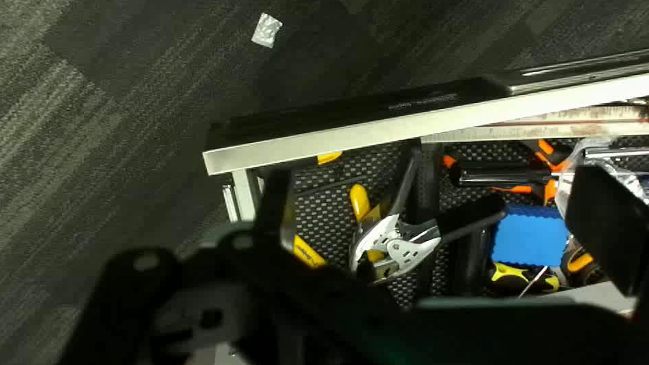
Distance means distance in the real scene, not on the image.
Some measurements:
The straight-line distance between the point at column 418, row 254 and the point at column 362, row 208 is 0.066 metres.
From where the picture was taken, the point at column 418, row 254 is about 0.449 metres away.
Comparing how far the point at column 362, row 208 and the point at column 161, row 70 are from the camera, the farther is the point at column 161, row 70.
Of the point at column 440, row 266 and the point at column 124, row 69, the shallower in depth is the point at column 440, row 266.
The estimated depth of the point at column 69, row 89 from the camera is 1.142 metres.
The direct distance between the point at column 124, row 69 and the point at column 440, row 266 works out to 0.913 metres.
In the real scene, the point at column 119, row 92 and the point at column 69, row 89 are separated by 0.104 metres, point to point.
